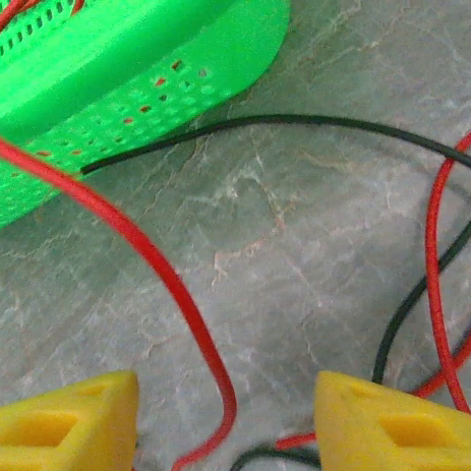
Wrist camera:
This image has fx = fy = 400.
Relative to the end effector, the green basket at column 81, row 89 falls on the left.
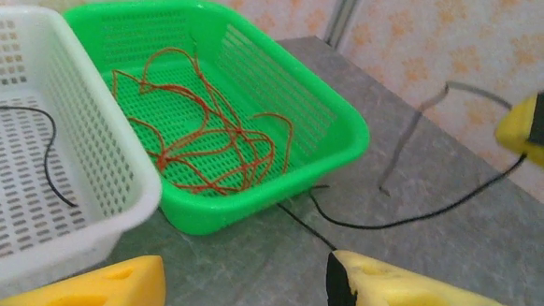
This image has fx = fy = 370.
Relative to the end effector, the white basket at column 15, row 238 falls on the left.
